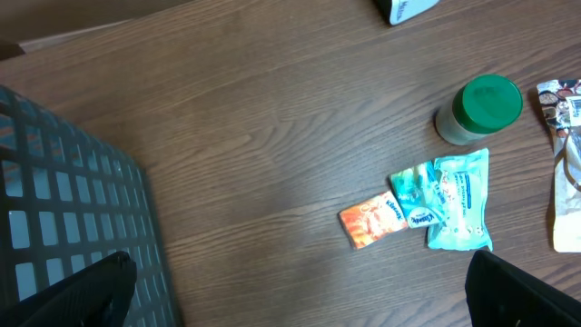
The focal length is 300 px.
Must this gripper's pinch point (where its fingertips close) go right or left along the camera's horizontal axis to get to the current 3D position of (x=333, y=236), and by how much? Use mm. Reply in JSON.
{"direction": "right", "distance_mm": 59}

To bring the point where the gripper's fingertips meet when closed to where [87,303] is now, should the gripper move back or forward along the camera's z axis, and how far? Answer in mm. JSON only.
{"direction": "back", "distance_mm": 24}

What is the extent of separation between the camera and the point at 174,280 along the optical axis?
41.4cm

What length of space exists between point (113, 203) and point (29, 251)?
11.9cm

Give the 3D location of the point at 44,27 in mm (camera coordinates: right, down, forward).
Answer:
(-432, -238, 510)

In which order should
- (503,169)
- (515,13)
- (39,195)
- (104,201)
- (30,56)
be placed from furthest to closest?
(30,56) → (515,13) → (503,169) → (104,201) → (39,195)

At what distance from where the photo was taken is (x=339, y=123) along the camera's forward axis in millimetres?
430

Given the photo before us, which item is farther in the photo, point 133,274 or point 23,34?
point 23,34

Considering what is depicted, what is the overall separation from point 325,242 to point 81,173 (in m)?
0.293

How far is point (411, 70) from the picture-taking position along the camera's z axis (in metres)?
0.433

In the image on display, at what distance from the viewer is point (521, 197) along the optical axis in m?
0.389

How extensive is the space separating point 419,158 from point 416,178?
0.056 metres

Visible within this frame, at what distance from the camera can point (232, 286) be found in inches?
15.95

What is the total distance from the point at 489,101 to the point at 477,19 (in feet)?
0.614

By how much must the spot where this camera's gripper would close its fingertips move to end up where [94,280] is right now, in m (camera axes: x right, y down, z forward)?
(-0.048, -0.005, -0.023)

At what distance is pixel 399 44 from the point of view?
44.2 centimetres

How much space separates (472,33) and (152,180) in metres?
0.526

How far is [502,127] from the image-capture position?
327mm

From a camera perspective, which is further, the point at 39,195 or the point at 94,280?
the point at 39,195

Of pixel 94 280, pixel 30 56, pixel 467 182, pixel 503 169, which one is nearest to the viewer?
pixel 94 280

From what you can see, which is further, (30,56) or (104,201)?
(30,56)

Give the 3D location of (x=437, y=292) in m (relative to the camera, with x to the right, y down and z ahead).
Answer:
(0.189, 0.166, 0.380)

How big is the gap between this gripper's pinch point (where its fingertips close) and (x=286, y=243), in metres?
0.322

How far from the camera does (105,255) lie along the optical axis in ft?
0.885

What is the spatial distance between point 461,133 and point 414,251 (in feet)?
0.535

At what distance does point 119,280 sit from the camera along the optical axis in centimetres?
8.1

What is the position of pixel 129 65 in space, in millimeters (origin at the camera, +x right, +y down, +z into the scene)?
(-266, -161, 481)
